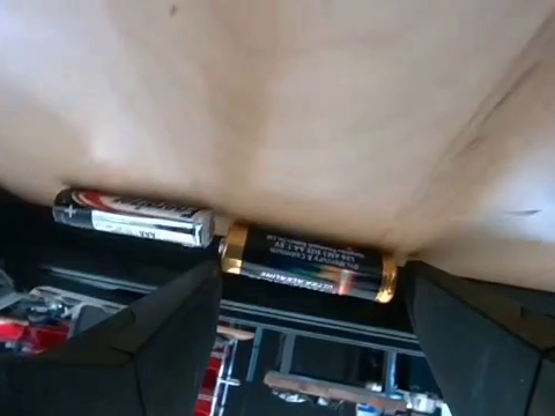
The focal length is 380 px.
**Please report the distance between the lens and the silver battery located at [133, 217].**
9.8 cm

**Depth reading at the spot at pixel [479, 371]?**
7.4 cm

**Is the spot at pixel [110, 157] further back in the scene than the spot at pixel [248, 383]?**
No

